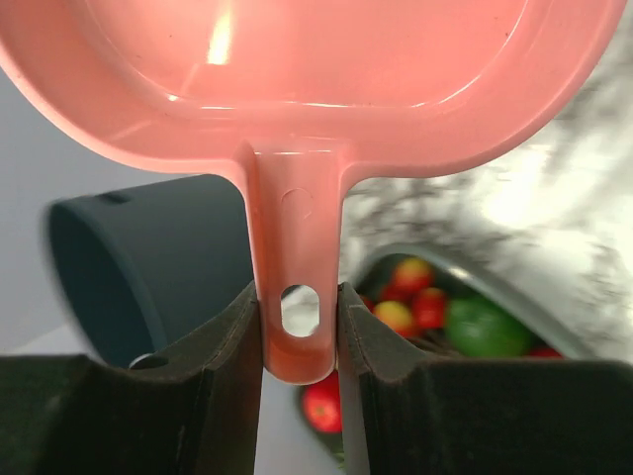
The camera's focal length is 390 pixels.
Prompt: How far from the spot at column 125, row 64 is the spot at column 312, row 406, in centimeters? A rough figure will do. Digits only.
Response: 46

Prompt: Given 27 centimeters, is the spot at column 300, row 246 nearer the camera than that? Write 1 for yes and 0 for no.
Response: 1

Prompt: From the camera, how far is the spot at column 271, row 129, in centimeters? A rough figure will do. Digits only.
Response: 11

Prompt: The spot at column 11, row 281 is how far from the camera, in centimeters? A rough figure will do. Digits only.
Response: 46

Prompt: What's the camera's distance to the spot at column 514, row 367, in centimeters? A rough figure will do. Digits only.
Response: 3

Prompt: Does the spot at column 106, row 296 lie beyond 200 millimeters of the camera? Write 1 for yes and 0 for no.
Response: 1

